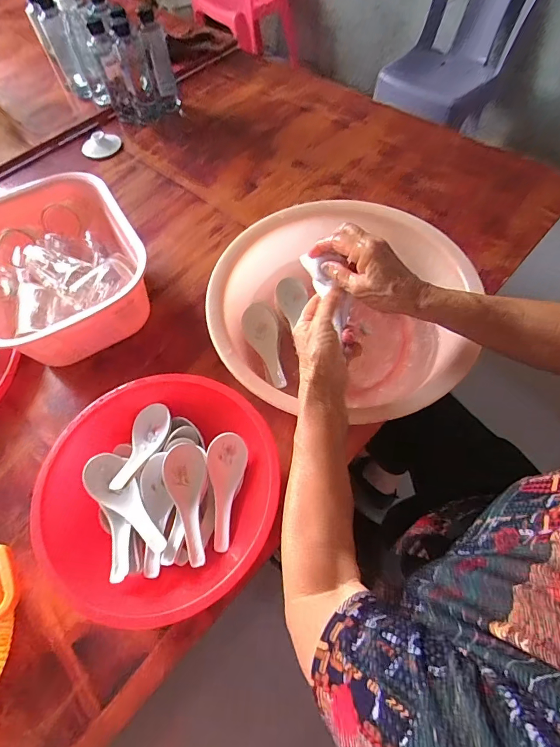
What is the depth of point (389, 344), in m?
0.458
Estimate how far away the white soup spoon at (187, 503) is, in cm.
41.5
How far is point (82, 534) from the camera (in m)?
0.402
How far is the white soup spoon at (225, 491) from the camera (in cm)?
44.1
